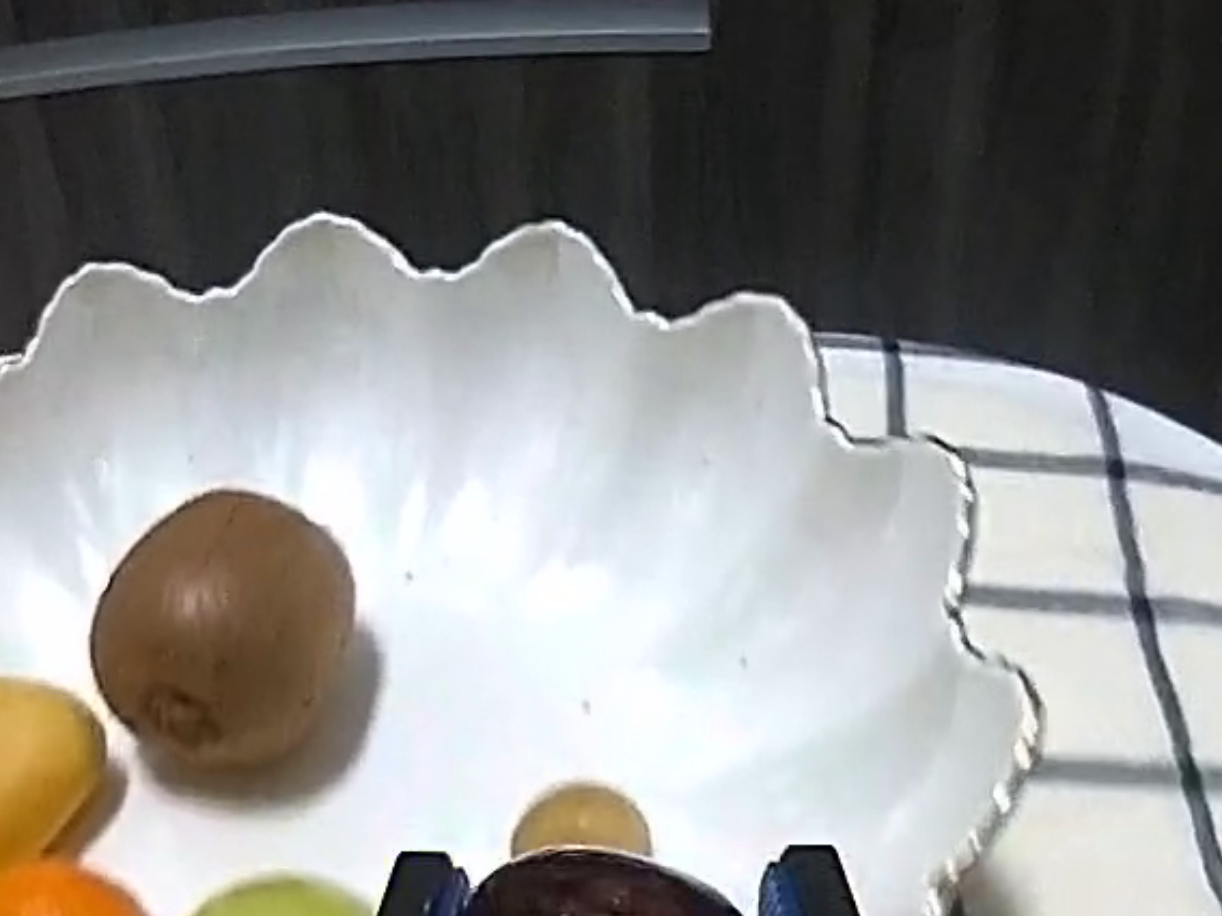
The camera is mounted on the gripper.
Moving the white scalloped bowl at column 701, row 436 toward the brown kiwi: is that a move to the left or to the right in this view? left
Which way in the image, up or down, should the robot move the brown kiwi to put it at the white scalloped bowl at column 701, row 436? up
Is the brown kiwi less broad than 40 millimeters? No.
